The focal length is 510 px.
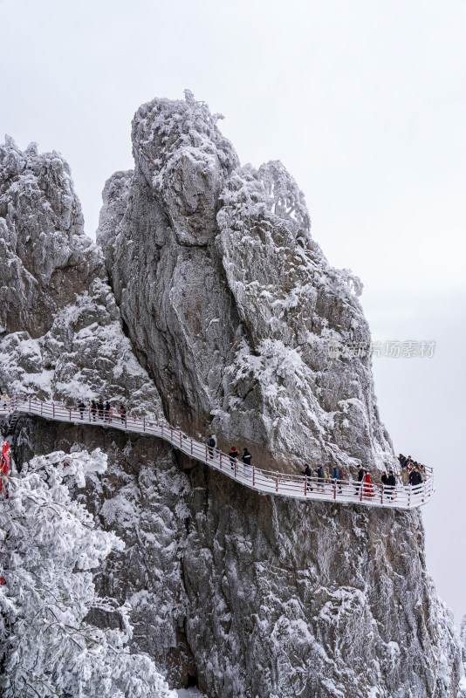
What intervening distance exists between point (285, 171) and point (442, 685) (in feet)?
88.4

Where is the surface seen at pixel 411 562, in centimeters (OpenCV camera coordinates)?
(848, 1013, 2423)

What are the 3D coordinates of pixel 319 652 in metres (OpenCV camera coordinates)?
(3.74, 13.06, 21.97)

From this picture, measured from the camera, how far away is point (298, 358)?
82.6 ft

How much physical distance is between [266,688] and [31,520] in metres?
16.6

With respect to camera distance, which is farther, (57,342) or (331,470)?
(57,342)

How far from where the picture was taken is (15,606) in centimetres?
1108

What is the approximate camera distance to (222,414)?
25578 millimetres

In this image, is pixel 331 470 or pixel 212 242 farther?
pixel 212 242

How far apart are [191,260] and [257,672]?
20.3 m

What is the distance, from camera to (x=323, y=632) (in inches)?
873

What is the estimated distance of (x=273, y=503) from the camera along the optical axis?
2338cm

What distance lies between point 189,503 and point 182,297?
36.5ft

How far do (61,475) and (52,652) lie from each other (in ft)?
12.4

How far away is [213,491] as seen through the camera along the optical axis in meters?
26.1

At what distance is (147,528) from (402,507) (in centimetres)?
1332

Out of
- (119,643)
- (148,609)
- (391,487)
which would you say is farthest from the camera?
(148,609)

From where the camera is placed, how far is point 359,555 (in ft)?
76.5

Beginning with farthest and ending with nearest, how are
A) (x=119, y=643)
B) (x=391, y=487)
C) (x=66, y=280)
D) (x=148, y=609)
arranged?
(x=66, y=280) → (x=148, y=609) → (x=391, y=487) → (x=119, y=643)

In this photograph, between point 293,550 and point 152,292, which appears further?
point 152,292

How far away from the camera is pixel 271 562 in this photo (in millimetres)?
23391

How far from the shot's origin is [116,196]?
37250 millimetres

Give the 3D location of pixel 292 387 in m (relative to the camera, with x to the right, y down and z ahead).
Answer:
(2.84, 1.85, 24.28)
